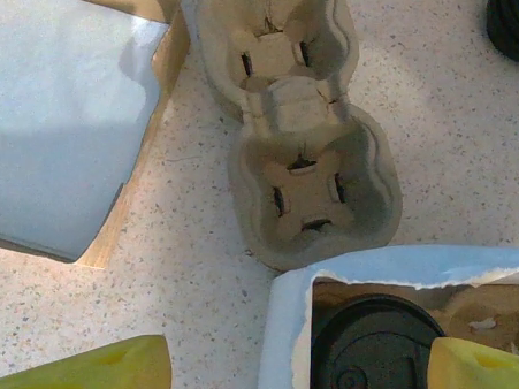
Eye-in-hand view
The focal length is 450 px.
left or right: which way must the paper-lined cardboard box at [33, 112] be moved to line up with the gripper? Right
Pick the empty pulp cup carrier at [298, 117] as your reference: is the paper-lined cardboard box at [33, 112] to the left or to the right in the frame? Left
